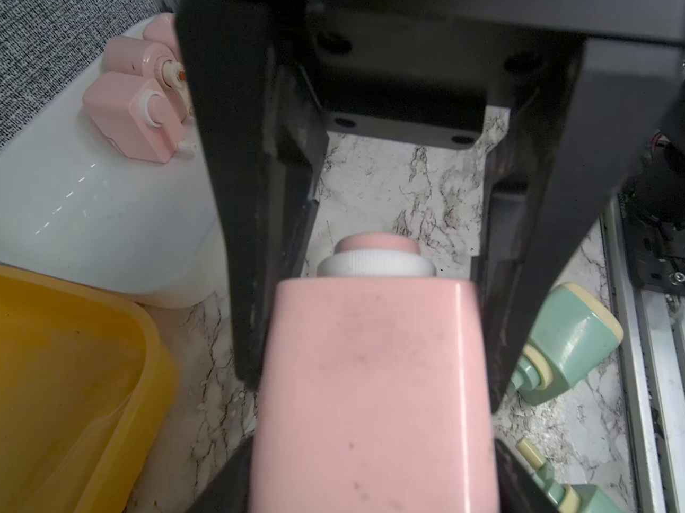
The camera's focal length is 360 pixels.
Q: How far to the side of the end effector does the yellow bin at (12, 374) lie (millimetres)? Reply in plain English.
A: 301 millimetres left.
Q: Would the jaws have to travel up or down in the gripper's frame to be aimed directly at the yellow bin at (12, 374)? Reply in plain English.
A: Go down.
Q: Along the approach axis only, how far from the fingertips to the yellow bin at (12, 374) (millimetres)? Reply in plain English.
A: I'd say 162 millimetres.
